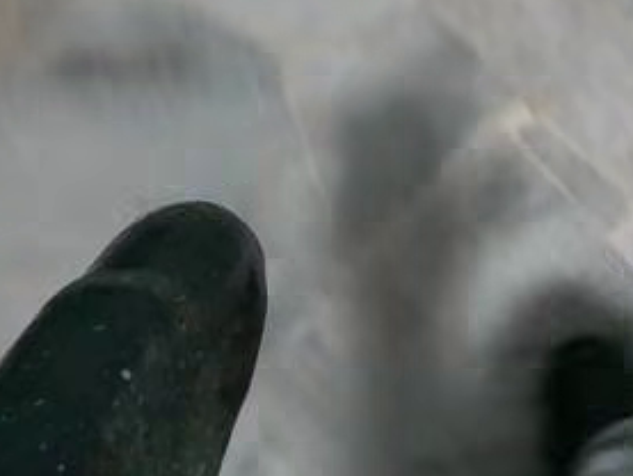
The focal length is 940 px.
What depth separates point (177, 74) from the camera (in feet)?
2.377

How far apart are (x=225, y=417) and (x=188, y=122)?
63.9cm

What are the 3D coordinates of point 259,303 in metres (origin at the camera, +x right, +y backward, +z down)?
(-0.006, -0.103, 0.007)

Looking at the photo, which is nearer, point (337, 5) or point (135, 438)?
point (135, 438)

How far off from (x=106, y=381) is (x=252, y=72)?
65.6 cm

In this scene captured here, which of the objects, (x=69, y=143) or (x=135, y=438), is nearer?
(x=135, y=438)

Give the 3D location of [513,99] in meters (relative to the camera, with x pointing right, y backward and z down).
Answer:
(0.143, -0.665, -0.101)

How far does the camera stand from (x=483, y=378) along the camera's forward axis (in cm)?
65.0

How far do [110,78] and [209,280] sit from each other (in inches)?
26.59

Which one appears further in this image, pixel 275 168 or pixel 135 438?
pixel 275 168

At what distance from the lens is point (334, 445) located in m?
0.668

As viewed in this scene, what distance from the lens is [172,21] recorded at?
28.76 inches

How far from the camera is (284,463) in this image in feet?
2.216

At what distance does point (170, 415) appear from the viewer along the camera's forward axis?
78mm

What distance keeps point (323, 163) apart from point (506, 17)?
174mm

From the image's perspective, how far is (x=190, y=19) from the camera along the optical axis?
72.7cm

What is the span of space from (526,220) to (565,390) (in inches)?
4.80

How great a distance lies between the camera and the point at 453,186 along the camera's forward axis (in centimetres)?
67.0

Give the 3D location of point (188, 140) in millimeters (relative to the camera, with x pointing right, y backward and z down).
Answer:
(-93, -717, -73)

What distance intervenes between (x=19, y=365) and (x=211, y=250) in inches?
0.94

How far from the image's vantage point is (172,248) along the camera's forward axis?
0.297ft
